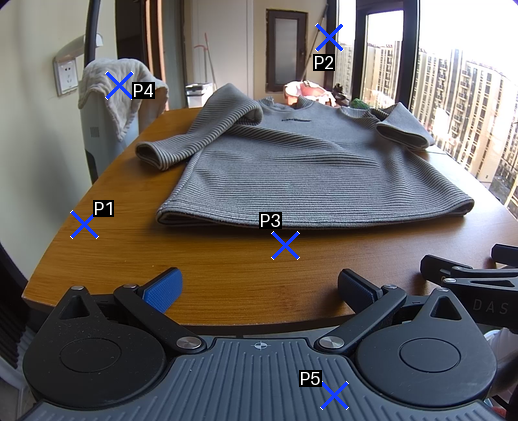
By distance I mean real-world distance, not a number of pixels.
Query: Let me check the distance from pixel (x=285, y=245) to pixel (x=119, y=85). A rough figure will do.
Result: about 0.44 metres
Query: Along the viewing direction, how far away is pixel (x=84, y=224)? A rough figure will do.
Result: about 0.20 metres
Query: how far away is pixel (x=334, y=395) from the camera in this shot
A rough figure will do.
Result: about 0.04 metres
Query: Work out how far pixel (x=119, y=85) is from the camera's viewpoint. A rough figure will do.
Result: about 0.36 metres
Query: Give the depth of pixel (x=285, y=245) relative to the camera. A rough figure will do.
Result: about 0.18 metres
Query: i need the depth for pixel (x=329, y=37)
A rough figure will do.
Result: about 2.01 metres
